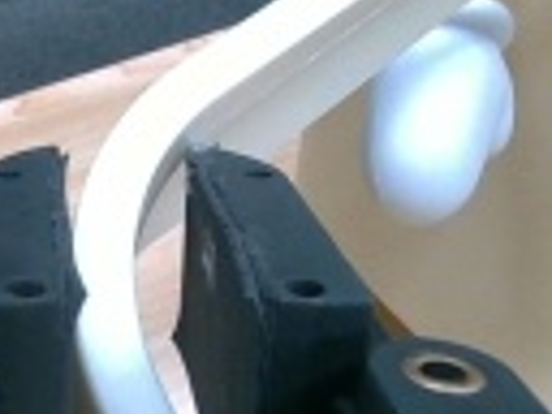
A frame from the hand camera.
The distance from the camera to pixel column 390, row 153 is 219 millimeters.
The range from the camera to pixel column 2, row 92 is 1507 millimeters.
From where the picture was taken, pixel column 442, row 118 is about 218 millimeters away.
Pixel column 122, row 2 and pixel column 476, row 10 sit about 1615 millimeters from each other.
